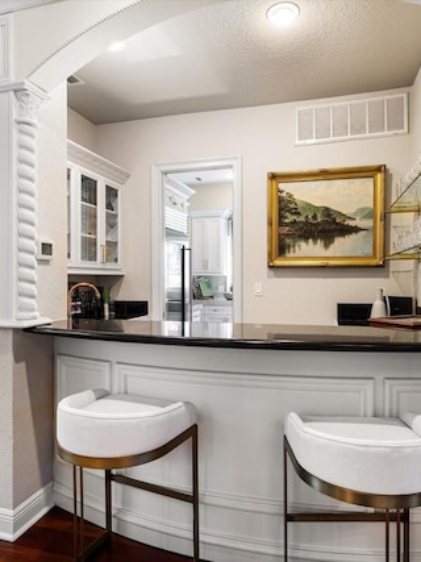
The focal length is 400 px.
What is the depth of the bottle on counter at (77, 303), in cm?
348.3
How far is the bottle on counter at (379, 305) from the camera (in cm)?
313.1
